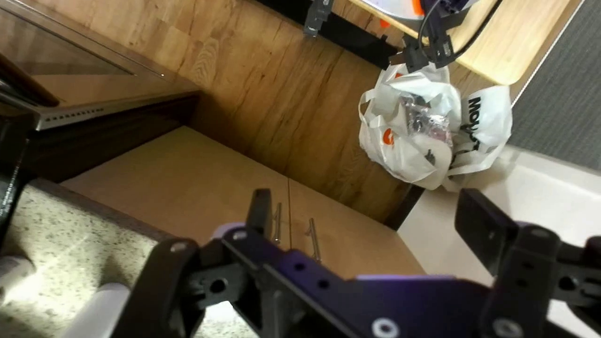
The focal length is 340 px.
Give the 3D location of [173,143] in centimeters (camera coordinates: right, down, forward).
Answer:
(-36.1, -7.2, 96.2)

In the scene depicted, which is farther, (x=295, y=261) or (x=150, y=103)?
(x=150, y=103)

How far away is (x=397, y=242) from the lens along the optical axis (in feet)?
3.876

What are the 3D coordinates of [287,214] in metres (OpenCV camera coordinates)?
(-0.041, 0.117, 0.906)

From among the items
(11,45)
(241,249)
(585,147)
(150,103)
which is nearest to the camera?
(241,249)

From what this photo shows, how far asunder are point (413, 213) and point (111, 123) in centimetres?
105.2

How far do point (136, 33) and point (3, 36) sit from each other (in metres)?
0.544

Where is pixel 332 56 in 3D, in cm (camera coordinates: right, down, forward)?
(10.3, -38.8, 118.1)

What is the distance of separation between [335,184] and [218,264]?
1199mm

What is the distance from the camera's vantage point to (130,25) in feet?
3.717

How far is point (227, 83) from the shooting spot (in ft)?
3.906

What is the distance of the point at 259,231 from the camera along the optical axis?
12.4 cm

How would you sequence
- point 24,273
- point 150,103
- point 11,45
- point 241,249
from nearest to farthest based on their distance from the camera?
1. point 241,249
2. point 24,273
3. point 11,45
4. point 150,103

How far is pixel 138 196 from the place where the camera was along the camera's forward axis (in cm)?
61.1

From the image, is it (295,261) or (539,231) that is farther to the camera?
(539,231)

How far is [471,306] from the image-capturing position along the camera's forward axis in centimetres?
8.7

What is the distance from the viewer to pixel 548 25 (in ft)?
1.777

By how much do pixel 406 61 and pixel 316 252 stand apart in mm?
426

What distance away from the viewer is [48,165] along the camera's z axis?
1.592 ft

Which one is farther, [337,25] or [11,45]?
[337,25]

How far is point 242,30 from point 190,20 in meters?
0.172

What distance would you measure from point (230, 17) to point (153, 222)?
82.3cm

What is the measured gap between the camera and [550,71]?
1.081 meters
